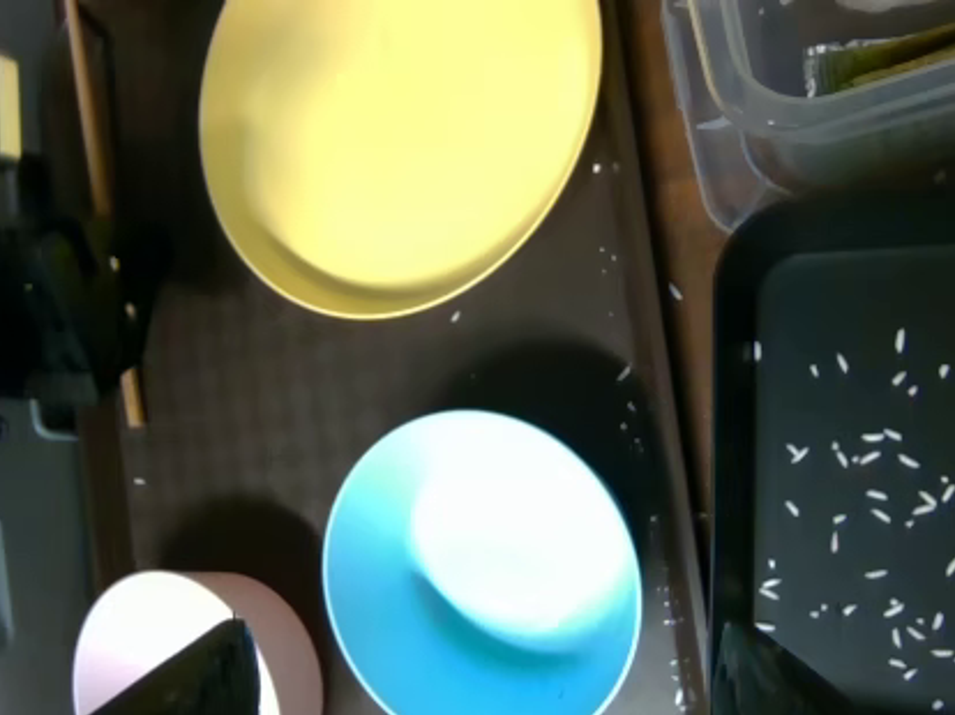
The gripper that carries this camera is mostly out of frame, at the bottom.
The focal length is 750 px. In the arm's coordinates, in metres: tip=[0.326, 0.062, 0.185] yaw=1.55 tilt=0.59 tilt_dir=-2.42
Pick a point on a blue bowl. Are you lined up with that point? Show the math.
Blue bowl: at (487, 621)
Spot straight below the gripper: (698, 507)
Gap right in the image ≈ -0.080 m
Gap up in the image ≈ -0.050 m
Image right, in the arm's axes = (cos(yaw), sin(yaw)) = (cos(1.55), sin(1.55)) = (0.021, 1.000)
Image up, in the arm's axes = (-sin(yaw), cos(yaw)) = (-1.000, 0.021)
Move = gap right × image right + gap up × image up = -0.080 × (0.021, 1.000) + (-0.050) × (-1.000, 0.021) = (0.048, -0.081) m
New position = tip + move = (0.326, 0.062) + (0.048, -0.081) = (0.374, -0.019) m
Length of the move = √(0.048² + (-0.081)²) = 0.094 m
Lined up (within 0.02 m)? 0.094 ≥ 0.02, so no
